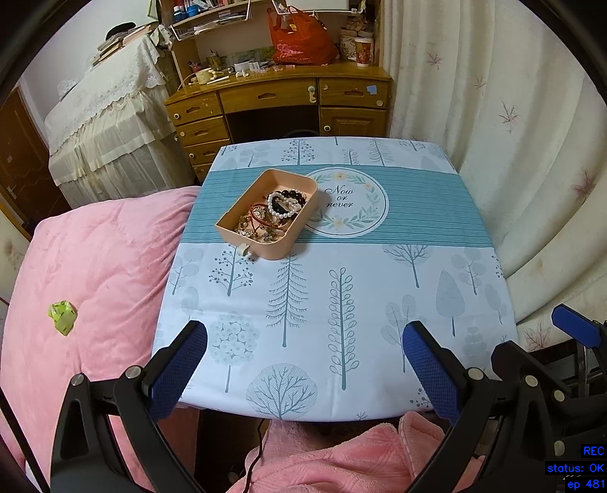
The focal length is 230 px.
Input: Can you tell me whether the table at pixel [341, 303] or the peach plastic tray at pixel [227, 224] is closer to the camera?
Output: table
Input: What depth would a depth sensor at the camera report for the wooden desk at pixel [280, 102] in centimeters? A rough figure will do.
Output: 95
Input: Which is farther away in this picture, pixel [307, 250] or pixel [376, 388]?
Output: pixel [307, 250]
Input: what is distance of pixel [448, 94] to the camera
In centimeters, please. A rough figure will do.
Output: 47
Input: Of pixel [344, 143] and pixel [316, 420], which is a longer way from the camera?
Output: pixel [344, 143]
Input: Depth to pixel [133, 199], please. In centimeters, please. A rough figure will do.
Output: 76
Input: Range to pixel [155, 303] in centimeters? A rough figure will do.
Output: 53
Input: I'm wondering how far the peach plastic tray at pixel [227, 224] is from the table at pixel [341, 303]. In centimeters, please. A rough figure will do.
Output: 25
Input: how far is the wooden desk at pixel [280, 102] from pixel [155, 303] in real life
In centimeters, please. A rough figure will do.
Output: 101
